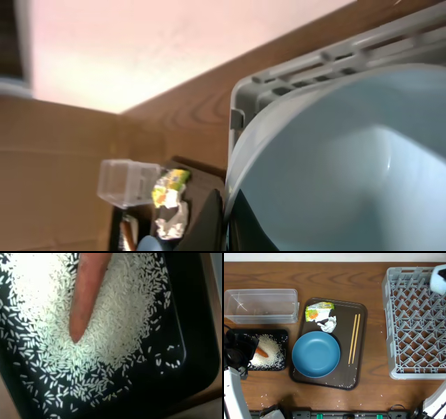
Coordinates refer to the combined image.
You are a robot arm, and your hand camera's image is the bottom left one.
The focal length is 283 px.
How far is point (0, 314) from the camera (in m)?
0.23
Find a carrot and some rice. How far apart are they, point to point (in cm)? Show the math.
Carrot: at (94, 265), depth ≈ 22.8 cm
Rice: at (63, 316), depth ≈ 25.0 cm
Difference across the image ≈ 4.7 cm
Depth difference = 25.0 - 22.8 = 2.2 cm
Straight-line distance = √(difference across the image² + depth difference²) = √(4.7² + 2.2²) = 5.2 cm
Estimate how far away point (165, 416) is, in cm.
31.4
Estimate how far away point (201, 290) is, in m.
0.26
